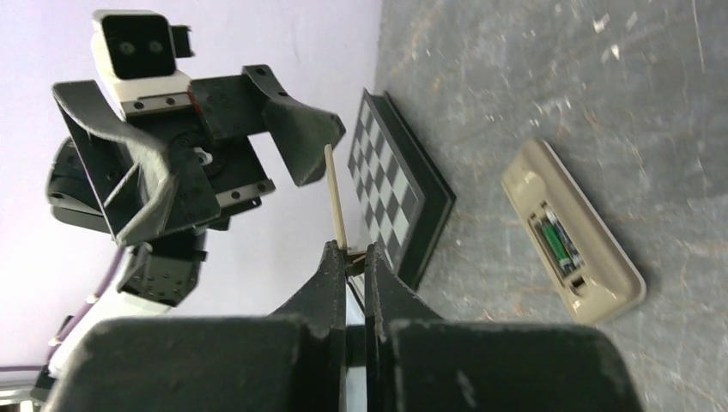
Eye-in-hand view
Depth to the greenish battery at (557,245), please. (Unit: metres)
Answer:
0.243
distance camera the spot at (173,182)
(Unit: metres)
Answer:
0.160
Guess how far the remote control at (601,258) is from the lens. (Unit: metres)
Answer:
0.213
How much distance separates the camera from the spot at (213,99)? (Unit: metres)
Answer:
0.266
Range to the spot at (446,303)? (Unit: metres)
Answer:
0.415
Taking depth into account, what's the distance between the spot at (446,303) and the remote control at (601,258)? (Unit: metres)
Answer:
0.221
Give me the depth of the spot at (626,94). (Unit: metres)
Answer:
0.222
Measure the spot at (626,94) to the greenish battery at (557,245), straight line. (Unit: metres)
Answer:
0.100
